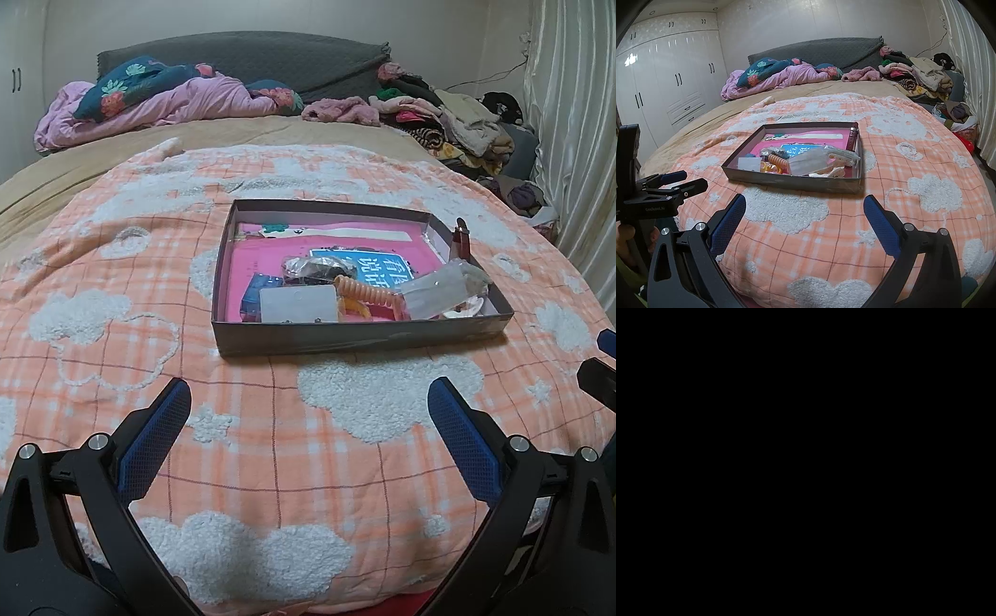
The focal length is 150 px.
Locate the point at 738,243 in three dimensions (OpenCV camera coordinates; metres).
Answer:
(-0.112, 0.150, 0.197)

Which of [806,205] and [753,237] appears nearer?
[753,237]

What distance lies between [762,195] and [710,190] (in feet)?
0.51

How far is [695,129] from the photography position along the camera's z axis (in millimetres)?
854

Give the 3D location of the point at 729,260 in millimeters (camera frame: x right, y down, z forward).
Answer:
(-133, 184, 180)

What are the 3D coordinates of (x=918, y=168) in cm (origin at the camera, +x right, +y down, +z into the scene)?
(25.2, 2.7, 25.0)

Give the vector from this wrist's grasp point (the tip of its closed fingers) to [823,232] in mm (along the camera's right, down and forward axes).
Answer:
(27, 81, 71)

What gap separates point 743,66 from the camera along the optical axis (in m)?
2.23

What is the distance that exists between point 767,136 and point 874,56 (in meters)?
1.98

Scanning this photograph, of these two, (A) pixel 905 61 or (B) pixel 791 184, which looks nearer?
(B) pixel 791 184

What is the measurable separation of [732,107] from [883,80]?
159.8 centimetres

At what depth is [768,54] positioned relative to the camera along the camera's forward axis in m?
1.92

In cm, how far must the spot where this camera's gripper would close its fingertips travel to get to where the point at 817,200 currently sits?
13.0

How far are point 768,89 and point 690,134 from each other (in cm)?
104.1

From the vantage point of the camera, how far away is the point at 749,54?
2.07 m

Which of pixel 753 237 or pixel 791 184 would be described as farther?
pixel 791 184

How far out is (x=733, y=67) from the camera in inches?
89.90

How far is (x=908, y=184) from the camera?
0.22 m

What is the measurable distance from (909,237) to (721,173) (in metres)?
0.41

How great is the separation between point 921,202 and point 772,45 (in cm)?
271.5

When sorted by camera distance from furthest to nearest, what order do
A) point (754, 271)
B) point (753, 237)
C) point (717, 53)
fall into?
point (717, 53), point (753, 237), point (754, 271)

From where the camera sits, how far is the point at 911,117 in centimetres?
45.5

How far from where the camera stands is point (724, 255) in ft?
0.61

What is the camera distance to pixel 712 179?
332mm

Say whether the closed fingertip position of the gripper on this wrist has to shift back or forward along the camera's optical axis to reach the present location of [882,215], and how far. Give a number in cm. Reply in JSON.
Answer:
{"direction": "back", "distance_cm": 5.1}

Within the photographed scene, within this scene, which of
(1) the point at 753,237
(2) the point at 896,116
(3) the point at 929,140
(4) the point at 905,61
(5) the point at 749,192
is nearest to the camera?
(1) the point at 753,237

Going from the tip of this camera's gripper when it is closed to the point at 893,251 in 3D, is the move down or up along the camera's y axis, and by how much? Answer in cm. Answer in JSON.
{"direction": "down", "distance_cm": 1.7}
